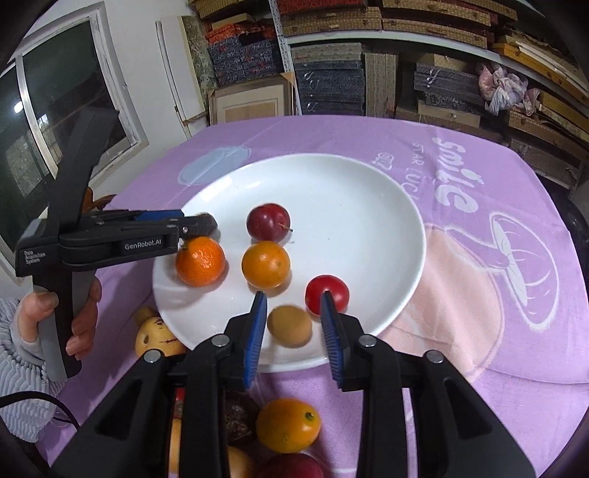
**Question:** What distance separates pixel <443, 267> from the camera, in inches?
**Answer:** 6.8

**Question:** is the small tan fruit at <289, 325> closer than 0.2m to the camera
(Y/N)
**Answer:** Y

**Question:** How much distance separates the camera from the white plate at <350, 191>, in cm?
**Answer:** 24.9

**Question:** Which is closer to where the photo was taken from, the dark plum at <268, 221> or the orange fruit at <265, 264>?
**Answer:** orange fruit

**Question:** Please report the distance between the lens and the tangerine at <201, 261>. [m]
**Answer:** 0.177

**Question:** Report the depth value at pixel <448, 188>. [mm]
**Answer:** 251

